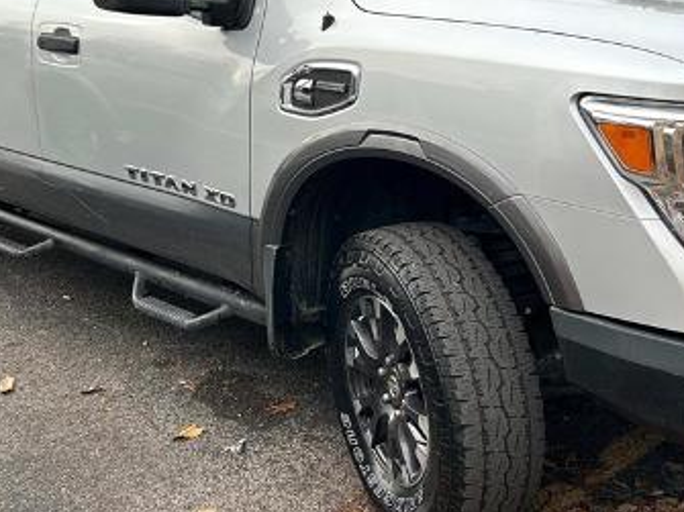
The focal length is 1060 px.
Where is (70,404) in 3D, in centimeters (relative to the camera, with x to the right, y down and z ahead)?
(-98, 53, 392)

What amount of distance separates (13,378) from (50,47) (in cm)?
127

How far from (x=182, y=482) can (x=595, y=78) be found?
6.19 ft

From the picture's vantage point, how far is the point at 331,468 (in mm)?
3461

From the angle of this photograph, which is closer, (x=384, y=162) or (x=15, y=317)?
(x=384, y=162)

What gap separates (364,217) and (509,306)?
73 centimetres

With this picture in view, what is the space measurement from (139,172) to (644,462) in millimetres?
1903

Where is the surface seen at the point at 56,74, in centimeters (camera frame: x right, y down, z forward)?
(-103, -66, 382)

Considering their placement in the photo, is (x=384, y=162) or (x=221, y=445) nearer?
(x=384, y=162)

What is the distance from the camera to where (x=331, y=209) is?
317 cm

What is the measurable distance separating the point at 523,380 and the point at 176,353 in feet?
6.87

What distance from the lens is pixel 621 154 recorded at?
2214mm

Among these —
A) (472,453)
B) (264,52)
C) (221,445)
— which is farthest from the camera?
(221,445)

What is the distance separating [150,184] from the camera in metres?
3.55

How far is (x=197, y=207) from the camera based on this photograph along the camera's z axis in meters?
3.40

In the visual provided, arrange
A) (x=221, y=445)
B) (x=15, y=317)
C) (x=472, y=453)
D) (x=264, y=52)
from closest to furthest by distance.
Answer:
(x=472, y=453), (x=264, y=52), (x=221, y=445), (x=15, y=317)

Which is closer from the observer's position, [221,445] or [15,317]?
[221,445]

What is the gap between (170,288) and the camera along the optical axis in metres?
3.68

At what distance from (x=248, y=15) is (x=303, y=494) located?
146 cm

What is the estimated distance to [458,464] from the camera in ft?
8.51

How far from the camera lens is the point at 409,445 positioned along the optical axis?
2.87 m

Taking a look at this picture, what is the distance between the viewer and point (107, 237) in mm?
3933

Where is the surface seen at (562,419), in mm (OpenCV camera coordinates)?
(764, 562, 3697)
